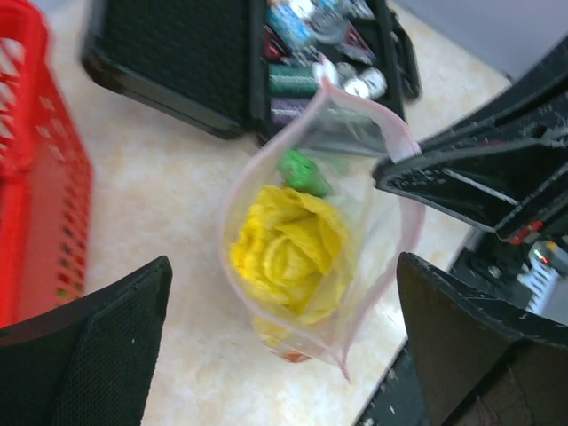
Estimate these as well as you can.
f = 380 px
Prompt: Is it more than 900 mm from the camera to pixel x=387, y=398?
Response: no

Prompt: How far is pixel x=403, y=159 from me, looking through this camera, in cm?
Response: 20.8 cm

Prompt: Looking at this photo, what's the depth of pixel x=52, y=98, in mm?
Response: 353 mm

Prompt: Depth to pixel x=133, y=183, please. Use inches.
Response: 20.3 in

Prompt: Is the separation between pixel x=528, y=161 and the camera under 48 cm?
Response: yes

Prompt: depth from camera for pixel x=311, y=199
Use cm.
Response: 28.2 cm

